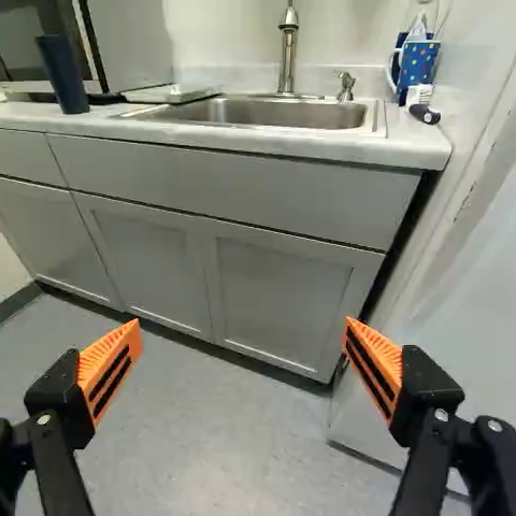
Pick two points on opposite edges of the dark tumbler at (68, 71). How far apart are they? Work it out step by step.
Physical size: about 7.1 cm
Opposite edges: (50, 78), (78, 68)
Apparent size = sqrt((78 - 50)^2 + (78 - 68)^2) = 30 px
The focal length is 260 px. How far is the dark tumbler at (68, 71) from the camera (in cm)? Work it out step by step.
Distance = focal length * physical size / apparent size = 260 * 7.1 / 30 = 61.5 cm
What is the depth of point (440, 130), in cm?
45.8
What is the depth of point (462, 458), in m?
0.102
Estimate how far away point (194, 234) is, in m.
0.673
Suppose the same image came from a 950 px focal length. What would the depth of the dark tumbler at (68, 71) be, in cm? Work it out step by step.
Distance = focal length * physical size / apparent size = 950 * 7.1 / 30 = 224.8 cm
